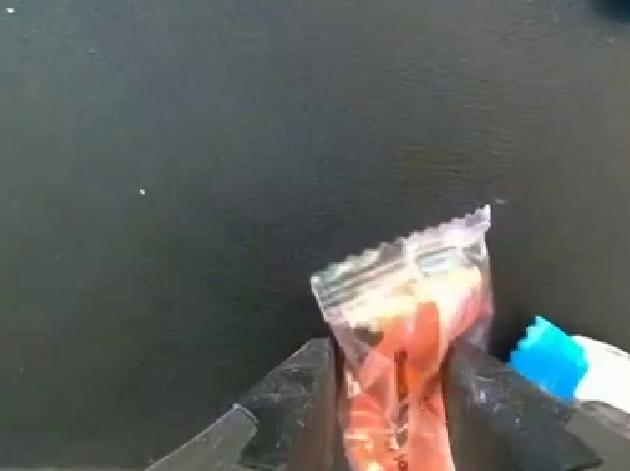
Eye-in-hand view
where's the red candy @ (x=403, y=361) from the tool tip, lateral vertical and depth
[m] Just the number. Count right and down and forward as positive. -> 0.001, -0.006, -0.008
